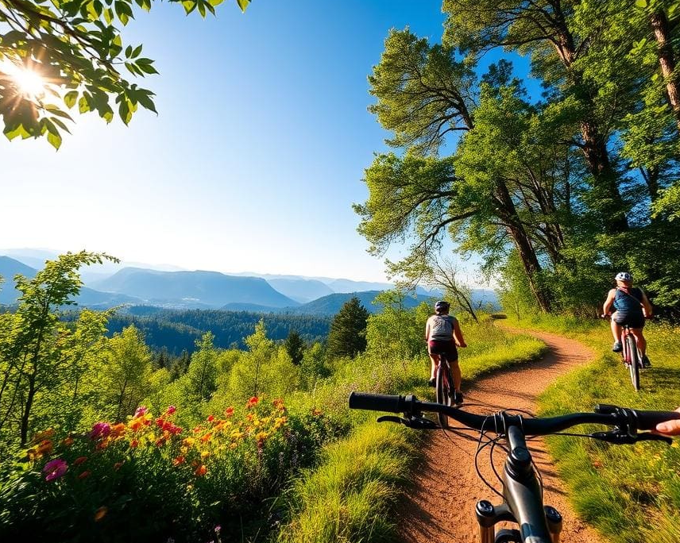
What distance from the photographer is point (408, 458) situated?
4.69 m

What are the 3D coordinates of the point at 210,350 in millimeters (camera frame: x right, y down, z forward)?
(-17784, 10854, 40859)

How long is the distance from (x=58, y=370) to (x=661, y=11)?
1699 cm

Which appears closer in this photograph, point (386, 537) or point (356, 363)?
point (386, 537)

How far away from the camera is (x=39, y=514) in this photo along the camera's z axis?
2523 mm

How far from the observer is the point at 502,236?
16816mm

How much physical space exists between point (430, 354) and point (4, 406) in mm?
8621

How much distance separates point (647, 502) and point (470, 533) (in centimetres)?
198

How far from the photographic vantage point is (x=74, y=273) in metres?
6.01

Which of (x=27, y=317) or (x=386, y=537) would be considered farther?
(x=27, y=317)

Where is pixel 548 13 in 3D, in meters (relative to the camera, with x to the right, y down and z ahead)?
(10.74, -13.27, 13.57)

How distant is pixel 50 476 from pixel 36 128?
293 cm

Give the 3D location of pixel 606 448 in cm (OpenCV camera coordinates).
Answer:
(378, 250, 390)

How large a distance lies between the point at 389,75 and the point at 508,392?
631 inches

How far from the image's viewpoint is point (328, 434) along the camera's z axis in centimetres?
549

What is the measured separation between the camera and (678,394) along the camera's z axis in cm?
510

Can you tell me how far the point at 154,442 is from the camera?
4176 millimetres

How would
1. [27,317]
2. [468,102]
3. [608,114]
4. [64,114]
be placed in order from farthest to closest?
[468,102]
[608,114]
[27,317]
[64,114]

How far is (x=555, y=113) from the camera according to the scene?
10.6m

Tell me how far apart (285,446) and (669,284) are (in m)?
14.5

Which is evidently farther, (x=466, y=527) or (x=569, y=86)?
(x=569, y=86)

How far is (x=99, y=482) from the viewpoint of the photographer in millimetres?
2997

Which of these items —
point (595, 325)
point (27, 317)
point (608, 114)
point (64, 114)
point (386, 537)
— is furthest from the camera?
point (595, 325)
